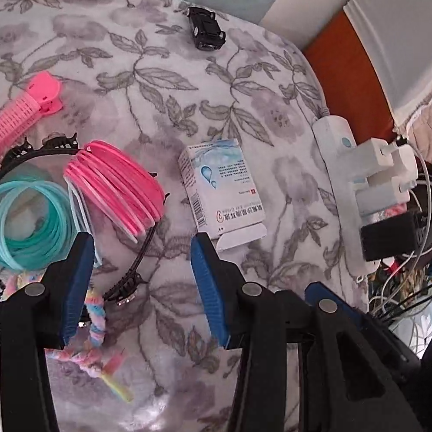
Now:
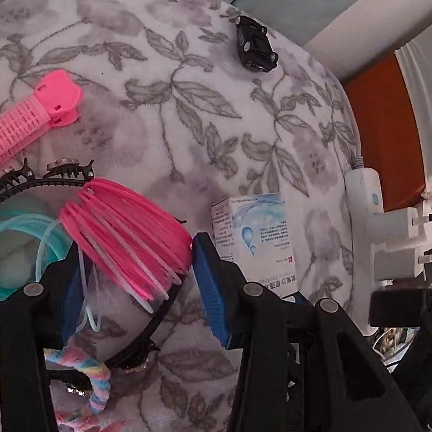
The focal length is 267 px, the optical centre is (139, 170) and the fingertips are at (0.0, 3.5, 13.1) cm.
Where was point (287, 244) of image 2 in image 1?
[247, 178]
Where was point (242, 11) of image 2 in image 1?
[193, 4]
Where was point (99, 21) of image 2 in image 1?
[71, 34]
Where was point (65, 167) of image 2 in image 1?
[56, 139]
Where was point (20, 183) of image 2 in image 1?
[22, 155]
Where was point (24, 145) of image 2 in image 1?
[23, 130]
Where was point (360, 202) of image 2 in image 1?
[330, 146]
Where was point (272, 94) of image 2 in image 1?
[227, 67]
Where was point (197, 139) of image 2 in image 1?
[159, 109]
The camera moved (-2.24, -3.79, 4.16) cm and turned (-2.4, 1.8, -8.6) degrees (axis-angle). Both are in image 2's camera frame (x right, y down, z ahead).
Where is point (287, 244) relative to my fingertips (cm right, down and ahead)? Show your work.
Same point in image 1: (247, 178)
Lens distortion: too large to triangulate
Estimated depth: about 14.8 cm
Right of the camera: about 9.6 cm
Down from the camera: about 4.8 cm
Offset = (right, down, depth) - fingertips = (9.6, 4.8, 14.8) - (0.0, 3.5, 13.1) = (9.6, 1.3, 1.7) cm
If I closed now, would that point be between the fingertips? no
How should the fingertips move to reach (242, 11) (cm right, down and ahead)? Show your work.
Same point in image 1: (193, 4)
Lens distortion: too large to triangulate
Estimated depth: about 24.3 cm
Right of the camera: about 11.5 cm
Down from the camera: about -17.7 cm
Offset = (right, down, depth) - fingertips = (11.5, -17.7, 24.3) - (0.0, 3.5, 13.1) = (11.5, -21.2, 11.2) cm
If I closed now, would that point be between the fingertips? no
